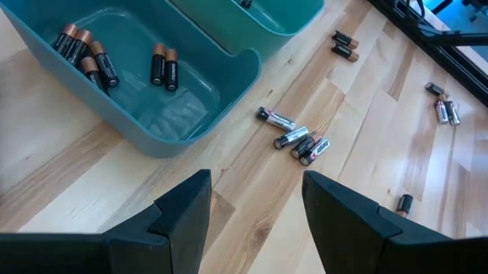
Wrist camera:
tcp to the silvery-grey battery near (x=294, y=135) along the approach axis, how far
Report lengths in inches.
8.5

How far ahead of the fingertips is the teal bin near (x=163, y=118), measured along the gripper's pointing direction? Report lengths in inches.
7.0

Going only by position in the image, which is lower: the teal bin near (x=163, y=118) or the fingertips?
the fingertips

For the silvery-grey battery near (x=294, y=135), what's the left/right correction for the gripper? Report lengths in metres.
0.062 right

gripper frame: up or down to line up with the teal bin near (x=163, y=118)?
down

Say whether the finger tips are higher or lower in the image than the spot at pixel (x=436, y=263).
higher

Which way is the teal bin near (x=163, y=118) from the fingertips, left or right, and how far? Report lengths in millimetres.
85 left

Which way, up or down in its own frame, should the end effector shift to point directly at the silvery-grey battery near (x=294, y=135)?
down

